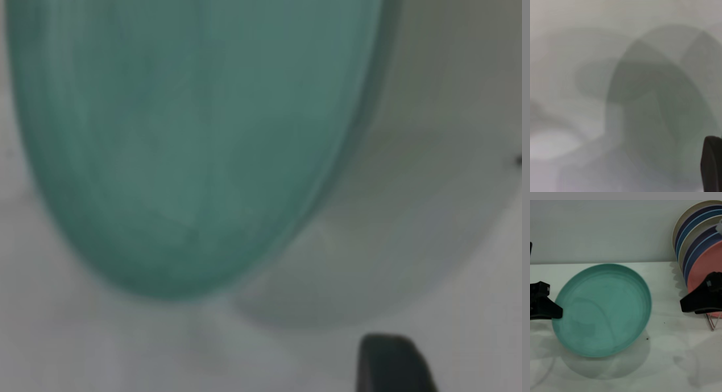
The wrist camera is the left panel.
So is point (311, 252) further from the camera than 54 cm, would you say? No
